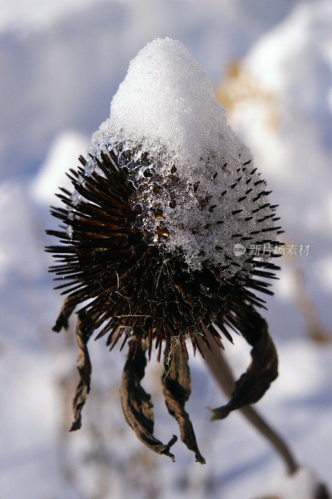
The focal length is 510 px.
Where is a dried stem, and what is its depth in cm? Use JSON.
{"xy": [246, 411], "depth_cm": 8.8}
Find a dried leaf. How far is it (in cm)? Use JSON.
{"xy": [180, 396], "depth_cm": 7.9}
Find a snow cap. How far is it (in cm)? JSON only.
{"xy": [183, 159], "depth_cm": 6.7}
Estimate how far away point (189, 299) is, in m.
0.071
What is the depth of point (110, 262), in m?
0.073
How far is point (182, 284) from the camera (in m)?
0.071
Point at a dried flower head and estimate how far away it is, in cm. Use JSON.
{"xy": [165, 238], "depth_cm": 6.9}
